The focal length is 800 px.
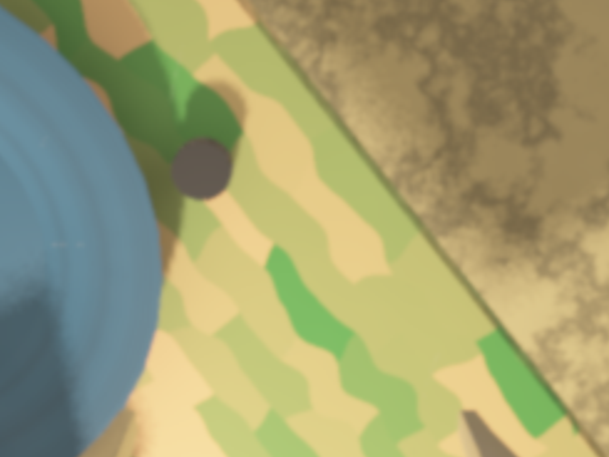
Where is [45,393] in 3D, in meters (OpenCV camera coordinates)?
(-0.123, 0.078, 0.378)

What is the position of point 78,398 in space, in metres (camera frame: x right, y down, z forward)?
(-0.107, 0.080, 0.375)

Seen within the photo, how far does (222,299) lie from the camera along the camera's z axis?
14.75 inches

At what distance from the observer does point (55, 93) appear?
325 millimetres

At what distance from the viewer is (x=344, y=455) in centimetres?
40.4

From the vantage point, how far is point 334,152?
352mm

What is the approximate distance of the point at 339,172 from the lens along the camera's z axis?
355 millimetres

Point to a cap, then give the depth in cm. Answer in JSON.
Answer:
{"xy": [202, 170], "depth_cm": 34.2}

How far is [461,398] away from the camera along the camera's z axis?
1.293 ft

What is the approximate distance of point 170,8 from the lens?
0.330m

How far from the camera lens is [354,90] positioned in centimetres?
102.1
